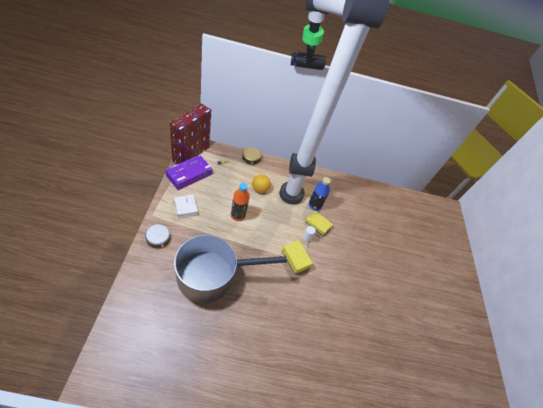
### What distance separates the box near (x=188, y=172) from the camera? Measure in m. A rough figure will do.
1.4m

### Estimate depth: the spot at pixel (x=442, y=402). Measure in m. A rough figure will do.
1.1m

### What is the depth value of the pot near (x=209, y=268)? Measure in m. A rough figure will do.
1.2m

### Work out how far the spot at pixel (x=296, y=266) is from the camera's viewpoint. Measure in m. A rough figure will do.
1.3m

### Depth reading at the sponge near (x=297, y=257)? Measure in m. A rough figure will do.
1.3m

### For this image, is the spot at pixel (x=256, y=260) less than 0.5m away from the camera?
no

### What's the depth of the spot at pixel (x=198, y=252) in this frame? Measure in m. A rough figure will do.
1.3m

